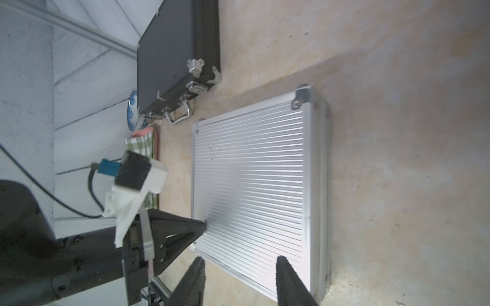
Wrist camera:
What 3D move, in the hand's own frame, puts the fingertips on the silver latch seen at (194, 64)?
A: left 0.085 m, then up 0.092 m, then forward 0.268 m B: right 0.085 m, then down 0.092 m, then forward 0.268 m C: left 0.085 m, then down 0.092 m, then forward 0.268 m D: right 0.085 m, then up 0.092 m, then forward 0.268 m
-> A
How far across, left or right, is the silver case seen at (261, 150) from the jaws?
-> Right 0.020 m.
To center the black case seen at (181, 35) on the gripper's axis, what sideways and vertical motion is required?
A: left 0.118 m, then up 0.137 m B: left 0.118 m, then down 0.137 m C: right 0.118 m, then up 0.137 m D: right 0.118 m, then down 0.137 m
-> A
